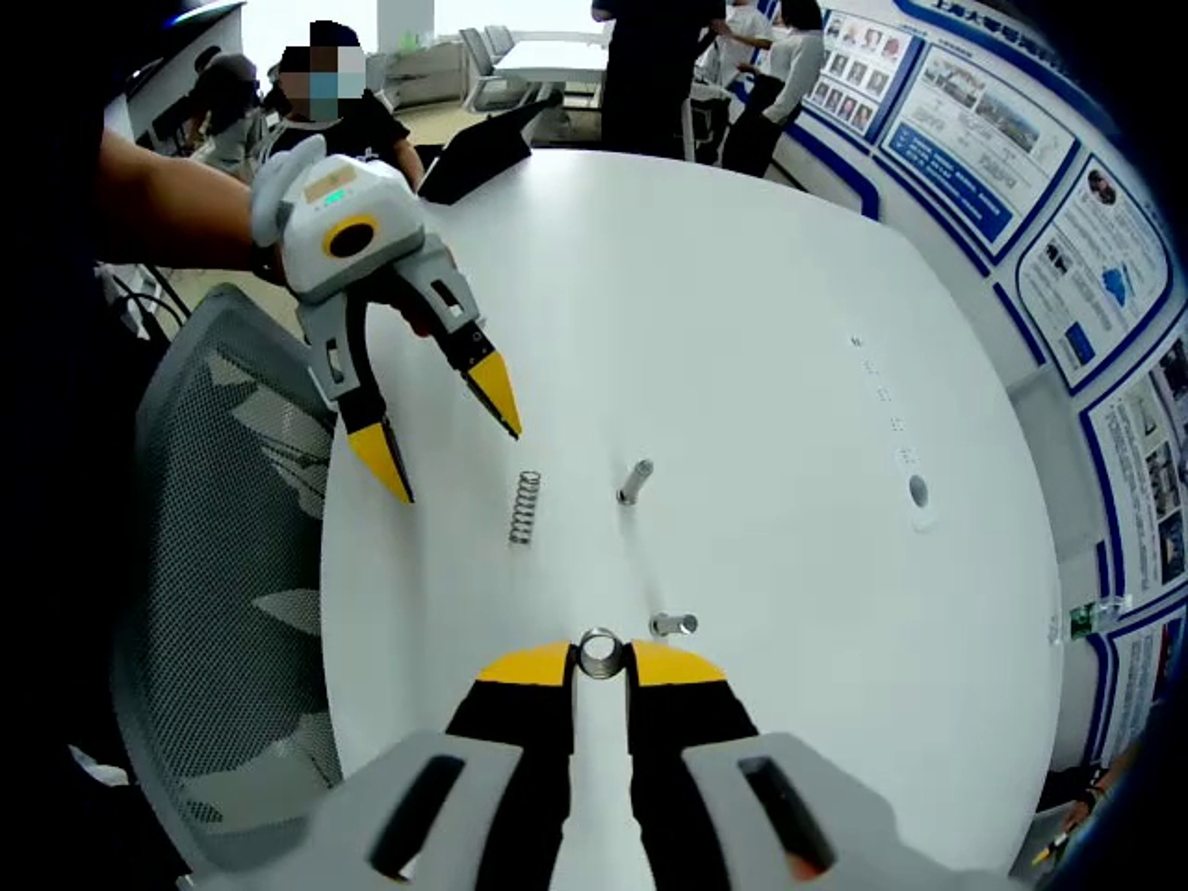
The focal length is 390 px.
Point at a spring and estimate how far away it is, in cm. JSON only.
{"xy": [529, 481], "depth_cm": 28.3}
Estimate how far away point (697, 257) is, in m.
0.43
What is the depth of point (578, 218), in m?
0.44
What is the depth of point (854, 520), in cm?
31.4
